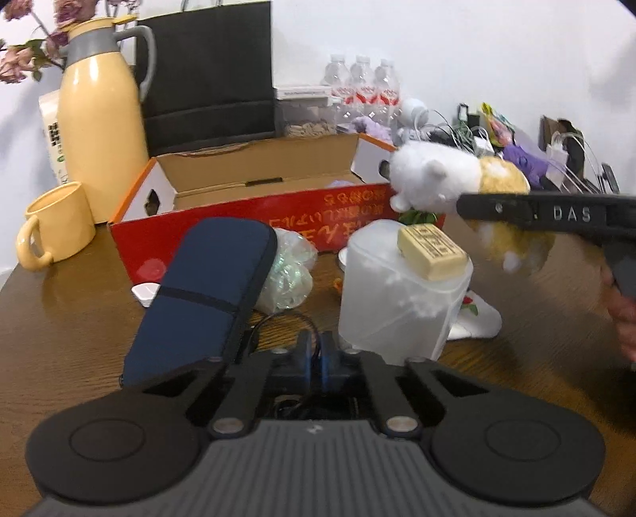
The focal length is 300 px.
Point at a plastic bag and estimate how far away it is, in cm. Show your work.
Location: (288, 286)
Edges: (280, 310), (299, 233)
Apparent size = √((299 - 280)² + (310 - 233)²) = 79 px
Actual size ≈ 5.7 cm
Distance from the camera = focal length · actual size / apparent size = 300 · 5.7 / 79 = 21.6 cm
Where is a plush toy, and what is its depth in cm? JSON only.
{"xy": [431, 175], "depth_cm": 17.9}
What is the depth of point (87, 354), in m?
0.17
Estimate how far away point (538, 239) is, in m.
0.15
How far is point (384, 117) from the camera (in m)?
0.64
